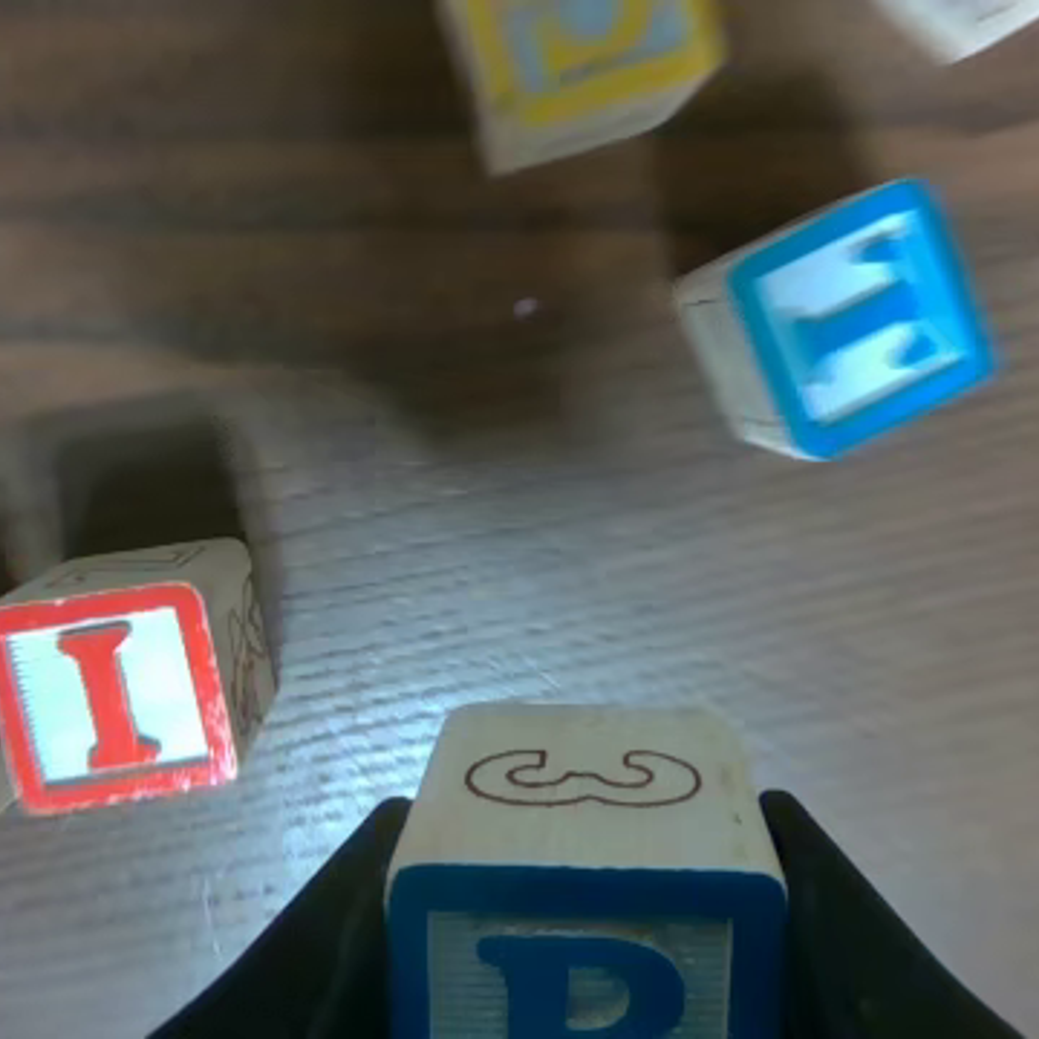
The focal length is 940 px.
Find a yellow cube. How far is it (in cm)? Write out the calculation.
Pixel: (581, 67)
Endpoints: (471, 86), (696, 86)
Size in the image = 696 - 471 = 225 px
True size ≈ 2.9 cm
Depth = focal length · true size / size in the image = 940 · 2.9 / 225 = 12.1 cm
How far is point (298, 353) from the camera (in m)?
0.150
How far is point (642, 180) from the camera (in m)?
0.151
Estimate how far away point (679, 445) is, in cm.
15.9
